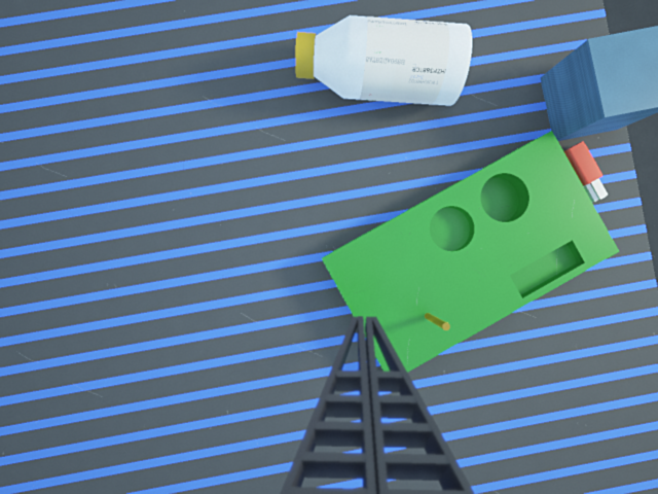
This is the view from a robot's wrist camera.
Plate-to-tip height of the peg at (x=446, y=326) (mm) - 40 millimetres
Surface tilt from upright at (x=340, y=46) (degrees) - 57 degrees
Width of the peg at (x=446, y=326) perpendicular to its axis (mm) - 5 millimetres
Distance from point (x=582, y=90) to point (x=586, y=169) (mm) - 60 millimetres
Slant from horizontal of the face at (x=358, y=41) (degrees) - 5 degrees
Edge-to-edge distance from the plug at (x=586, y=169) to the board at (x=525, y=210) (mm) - 5 millimetres
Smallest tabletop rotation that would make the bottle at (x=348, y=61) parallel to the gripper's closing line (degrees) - 3 degrees
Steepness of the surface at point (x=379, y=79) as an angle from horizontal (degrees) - 54 degrees
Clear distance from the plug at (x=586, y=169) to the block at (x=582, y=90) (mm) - 6 millimetres
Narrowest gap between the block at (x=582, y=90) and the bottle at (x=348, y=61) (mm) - 78 millimetres
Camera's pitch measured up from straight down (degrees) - 2 degrees
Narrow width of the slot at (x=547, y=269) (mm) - 20 millimetres
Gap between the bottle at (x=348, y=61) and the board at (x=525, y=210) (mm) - 53 millimetres
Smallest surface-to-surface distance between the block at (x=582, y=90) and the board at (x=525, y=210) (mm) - 10 millimetres
